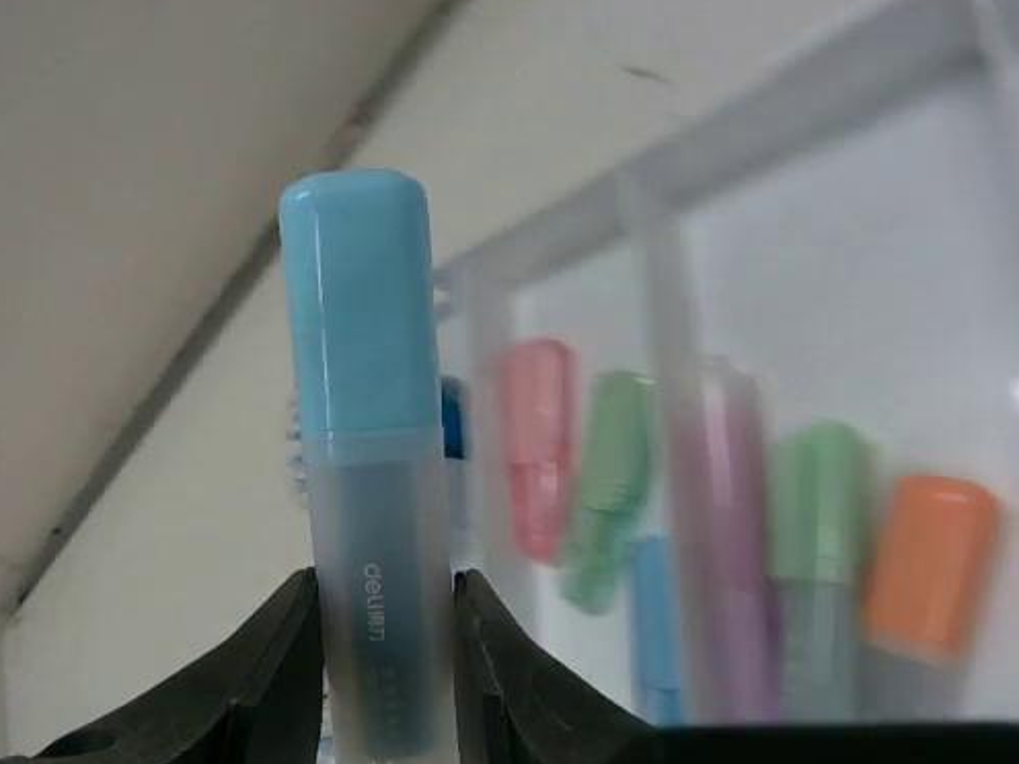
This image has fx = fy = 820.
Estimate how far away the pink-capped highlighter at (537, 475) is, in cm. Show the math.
Real span ≈ 8.4 cm
Opposite edges: (537, 339), (537, 559)
Apparent span = 559 − 339 = 220 px
Depth = focal length × real span ÷ apparent span = 820 × 8.4 ÷ 220 = 31.3 cm
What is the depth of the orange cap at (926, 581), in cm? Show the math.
Real span ≈ 4.5 cm
Opposite edges: (907, 651), (955, 479)
Apparent span = √((955 − 907)² + (651 − 479)²) = 179 px
Depth = focal length × real span ÷ apparent span = 820 × 4.5 ÷ 179 = 20.6 cm
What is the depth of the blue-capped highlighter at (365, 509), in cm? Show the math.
Real span ≈ 2.1 cm
Opposite edges: (311, 514), (444, 503)
Apparent span = √((444 − 311)² + (514 − 503)²) = 133 px
Depth = focal length × real span ÷ apparent span = 820 × 2.1 ÷ 133 = 12.9 cm
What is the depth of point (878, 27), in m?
0.207
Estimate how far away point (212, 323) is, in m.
0.565
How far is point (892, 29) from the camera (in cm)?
20.7
